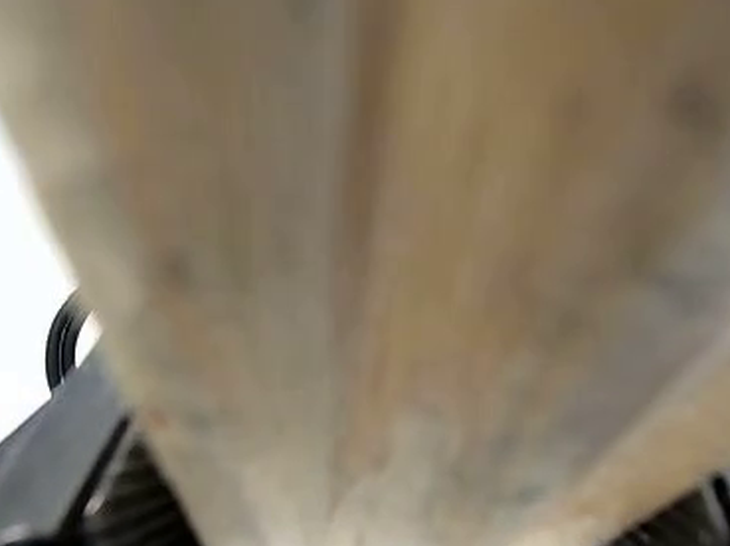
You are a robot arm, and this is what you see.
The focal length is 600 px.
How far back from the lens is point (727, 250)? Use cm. 3.6
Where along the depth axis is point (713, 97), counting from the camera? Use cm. 3.4
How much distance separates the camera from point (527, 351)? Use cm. 4.0
